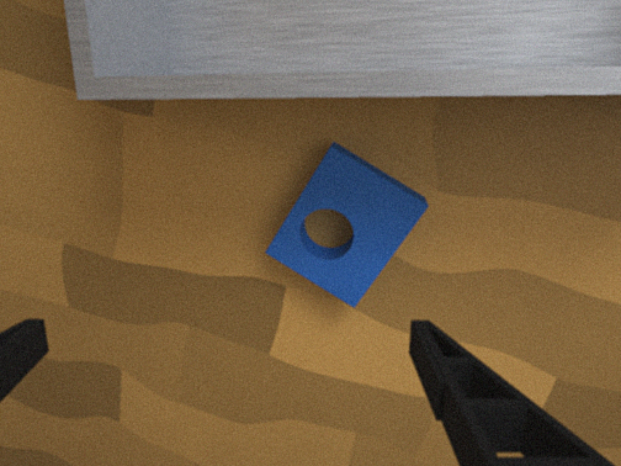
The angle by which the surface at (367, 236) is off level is 0 degrees.
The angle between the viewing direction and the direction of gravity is 21 degrees.
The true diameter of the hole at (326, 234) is 0.025 m.
